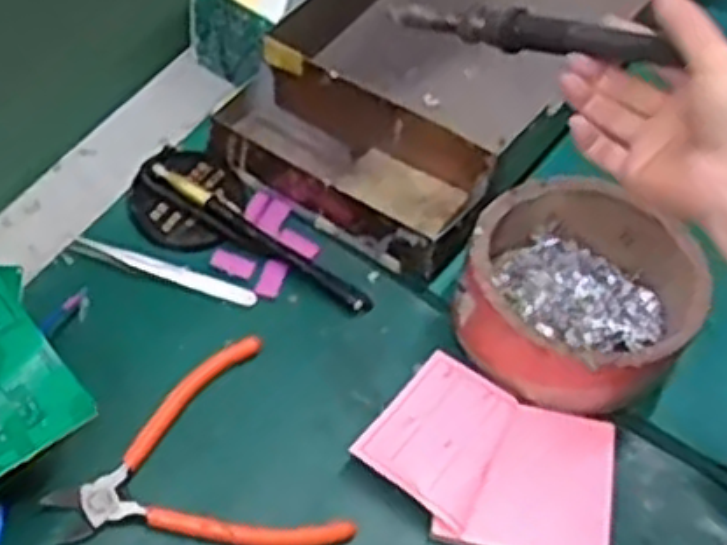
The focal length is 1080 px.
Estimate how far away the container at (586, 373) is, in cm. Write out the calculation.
Edge pixels: (454, 297), (713, 295)
True size parallel to the image plane ≈ 14.1 cm
Size in the image = √((713 - 454)² + (297 - 295)²) = 259 px
Depth = focal length × true size / size in the image = 1080 × 14.1 / 259 = 58.8 cm
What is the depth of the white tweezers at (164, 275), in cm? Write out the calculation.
Edge pixels: (72, 242), (257, 302)
True size parallel to the image plane ≈ 11.2 cm
Size in the image = √((257 - 72)² + (302 - 242)²) = 194 px
Depth = focal length × true size / size in the image = 1080 × 11.2 / 194 = 62.4 cm
